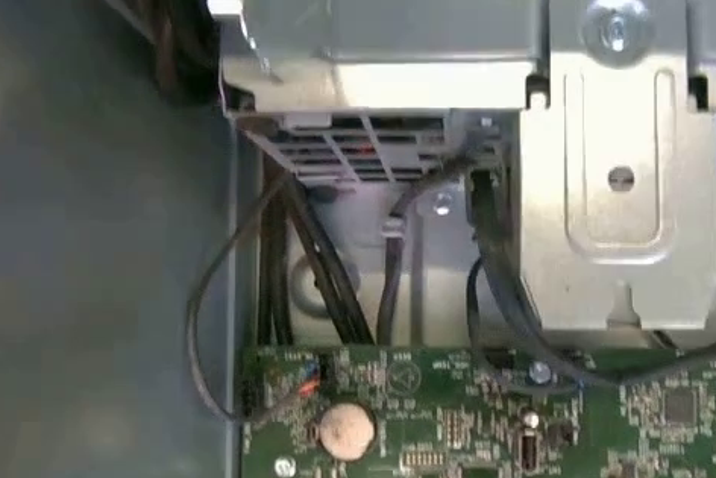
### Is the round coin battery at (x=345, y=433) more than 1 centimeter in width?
yes

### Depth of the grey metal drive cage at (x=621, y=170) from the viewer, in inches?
The camera is 5.7 inches from the grey metal drive cage at (x=621, y=170).

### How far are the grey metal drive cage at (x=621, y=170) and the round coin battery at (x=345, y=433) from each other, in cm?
Roughly 13.4 centimeters in a straight line.

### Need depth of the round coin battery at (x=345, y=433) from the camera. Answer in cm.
Looks like 21.6 centimeters.

